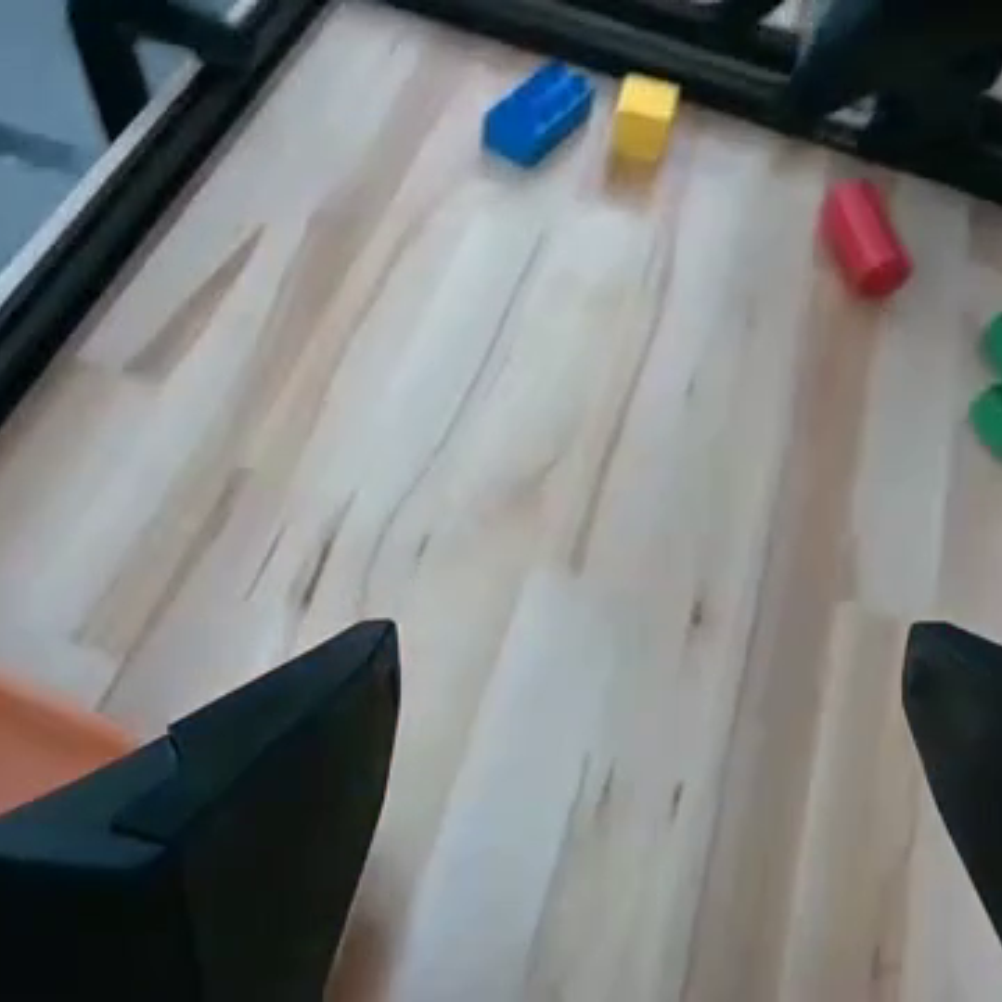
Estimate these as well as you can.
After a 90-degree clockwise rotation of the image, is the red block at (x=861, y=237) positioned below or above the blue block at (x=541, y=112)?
Below.
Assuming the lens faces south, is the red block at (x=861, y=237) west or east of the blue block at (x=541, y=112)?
West.
